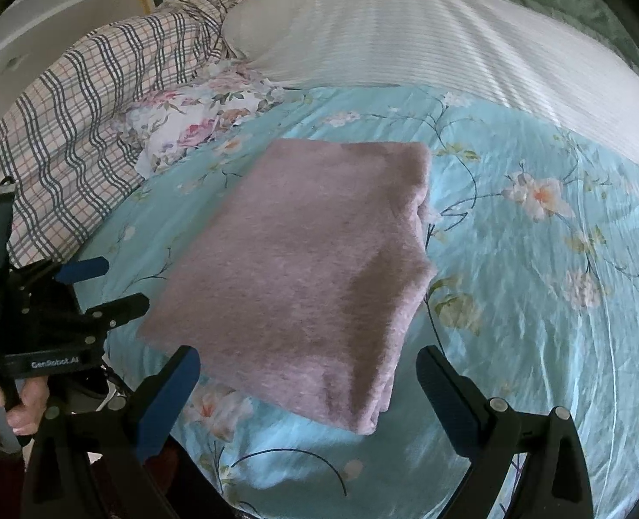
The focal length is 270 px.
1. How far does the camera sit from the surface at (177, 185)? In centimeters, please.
~43.8 cm.
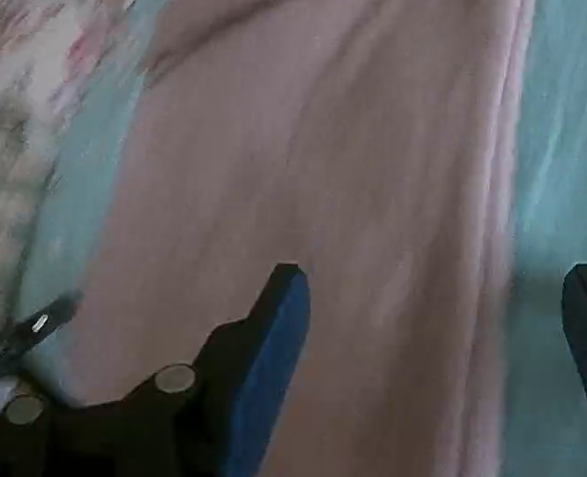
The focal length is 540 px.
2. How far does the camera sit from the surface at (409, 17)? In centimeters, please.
~21.5 cm.
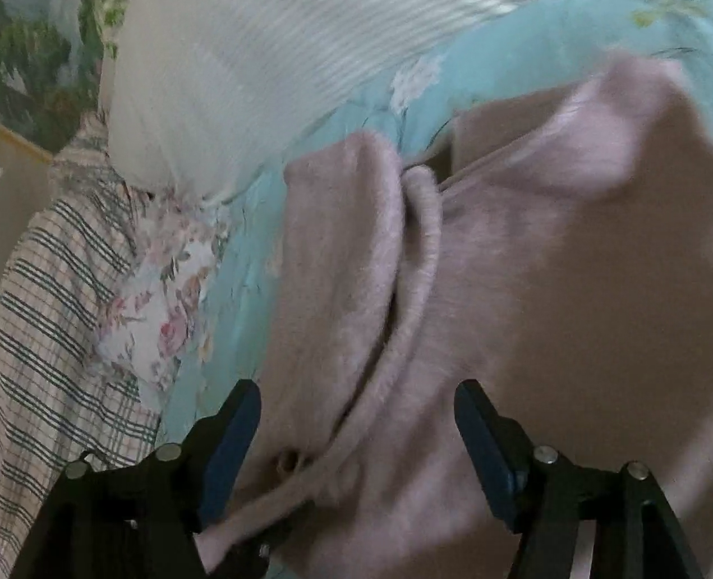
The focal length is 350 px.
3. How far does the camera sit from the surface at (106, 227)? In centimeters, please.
~60.2 cm.
